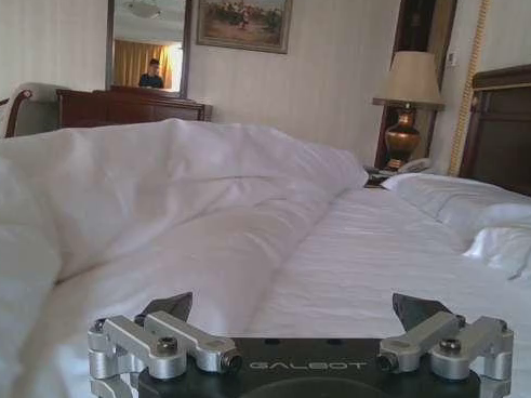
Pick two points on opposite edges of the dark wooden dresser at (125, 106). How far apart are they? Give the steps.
Actual size ≈ 110.6 cm
Opposite edges: (60, 109), (205, 104)
Size in the image = √((205 - 60)² + (109 - 104)²) = 145 px
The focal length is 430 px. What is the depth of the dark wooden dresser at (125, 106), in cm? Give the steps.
Distance from the camera = focal length · actual size / size in the image = 430 · 110.6 / 145 = 328.0 cm
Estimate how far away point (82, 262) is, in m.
0.520
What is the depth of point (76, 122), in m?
3.280
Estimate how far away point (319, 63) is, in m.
3.652
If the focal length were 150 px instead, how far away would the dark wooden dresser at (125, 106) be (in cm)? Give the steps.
Distance from the camera = focal length · actual size / size in the image = 150 · 110.6 / 145 = 114.4 cm
